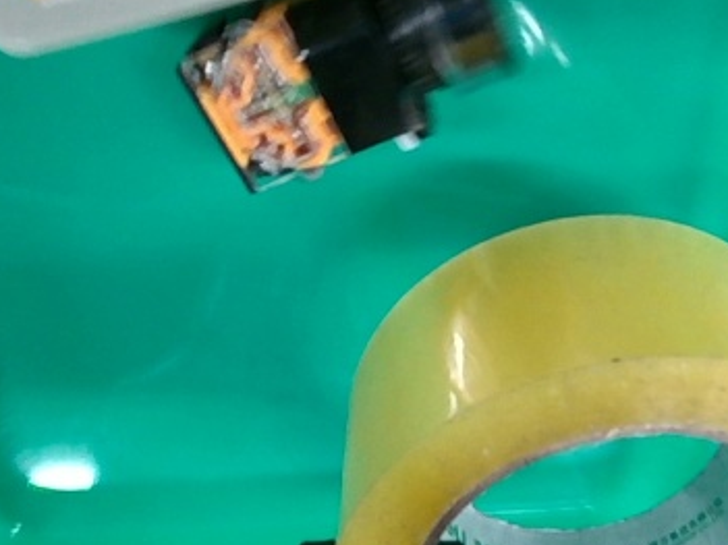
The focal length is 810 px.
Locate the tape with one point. column 592, row 380
